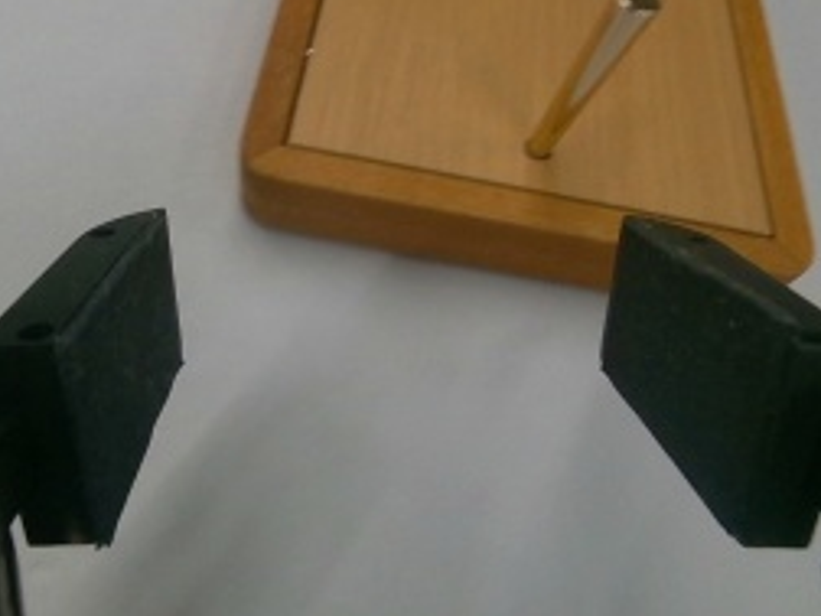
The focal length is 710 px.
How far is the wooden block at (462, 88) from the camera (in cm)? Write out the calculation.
True span ≈ 12.2 cm
Edges: (259, 88), (777, 88)
Span in pixels = 777 - 259 = 518 px
Distance from the camera = focal length * true span / span in pixels = 710 * 12.2 / 518 = 16.7 cm
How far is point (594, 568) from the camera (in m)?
0.129
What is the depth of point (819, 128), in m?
0.192
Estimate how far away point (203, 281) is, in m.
0.150
